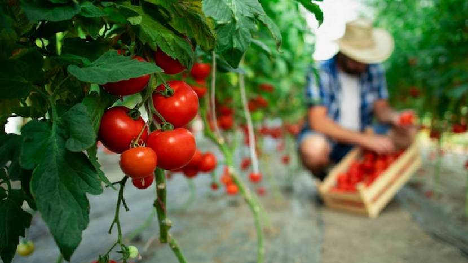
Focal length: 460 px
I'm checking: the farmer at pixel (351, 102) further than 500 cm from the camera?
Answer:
No.
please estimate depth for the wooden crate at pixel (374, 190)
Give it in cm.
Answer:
197.5 cm.
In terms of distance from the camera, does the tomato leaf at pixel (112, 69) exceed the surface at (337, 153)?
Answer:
No.
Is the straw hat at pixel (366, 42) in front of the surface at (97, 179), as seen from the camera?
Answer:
No.
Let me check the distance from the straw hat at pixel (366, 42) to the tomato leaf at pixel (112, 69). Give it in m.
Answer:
1.930 m.
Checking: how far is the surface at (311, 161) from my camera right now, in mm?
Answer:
2406 mm.
